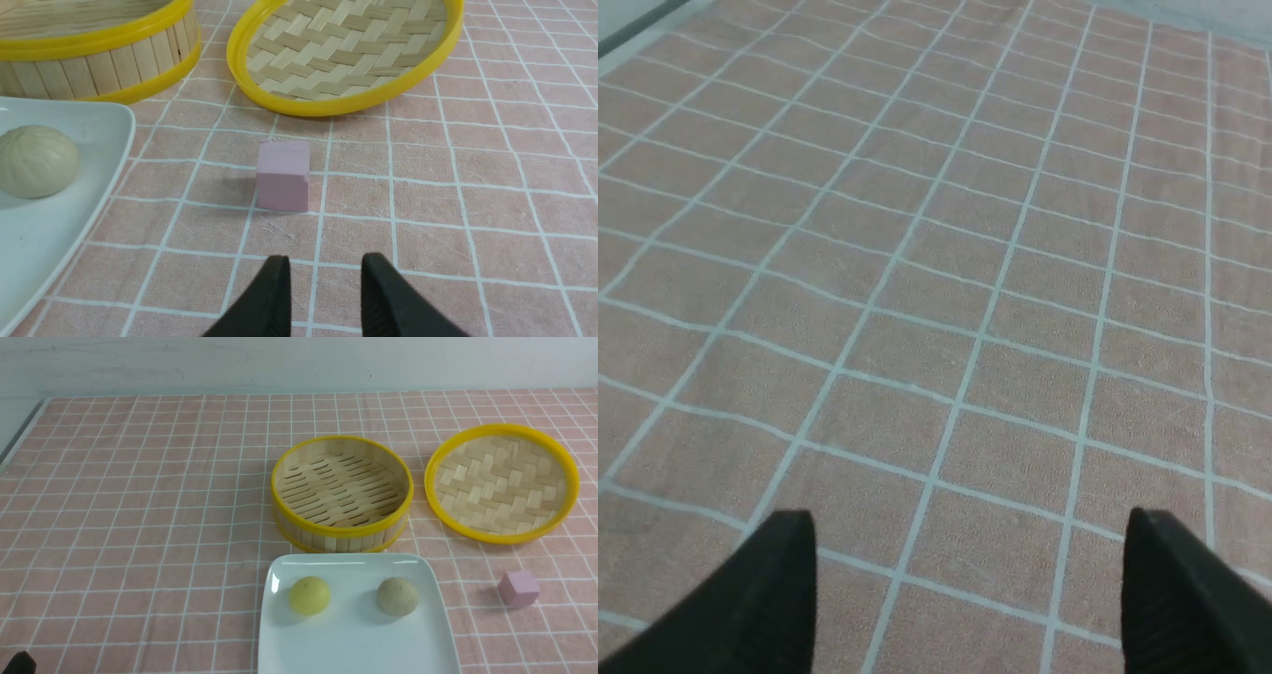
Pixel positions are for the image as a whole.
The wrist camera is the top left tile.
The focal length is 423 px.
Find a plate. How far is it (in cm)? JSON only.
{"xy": [107, 141], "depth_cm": 32.6}
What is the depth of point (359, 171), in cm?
32.0
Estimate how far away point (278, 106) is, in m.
0.361
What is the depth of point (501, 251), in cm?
26.7
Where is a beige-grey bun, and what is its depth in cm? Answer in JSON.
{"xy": [37, 160], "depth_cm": 26.9}
